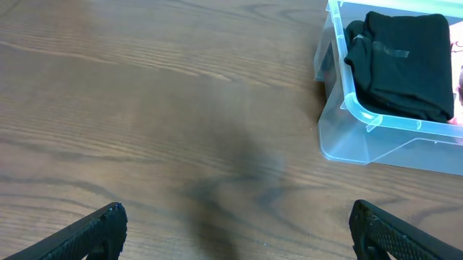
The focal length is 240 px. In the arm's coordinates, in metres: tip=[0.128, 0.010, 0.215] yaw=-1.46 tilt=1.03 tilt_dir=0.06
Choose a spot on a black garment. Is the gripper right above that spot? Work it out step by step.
Black garment: at (398, 58)
Where the gripper would land: (217, 257)
Offset right in the picture ≈ 0.217 m
Offset up in the picture ≈ 0.214 m
Picture right, in the arm's axes = (cos(yaw), sin(yaw)) = (cos(-1.46), sin(-1.46)) = (0.111, -0.994)
Picture up, in the arm's axes = (-sin(yaw), cos(yaw)) = (0.994, 0.111)
Move = offset right * picture right + offset up * picture up = 0.217 * (0.111, -0.994) + 0.214 * (0.994, 0.111) = (0.237, -0.192) m
Target = tip + move = (0.128, 0.010) + (0.237, -0.192) = (0.365, -0.182) m
Distance to move = sqrt(0.237^2 + (-0.192)^2) = 0.305 m
Lined up (within 0.02 m)? 0.305 >= 0.02, so no
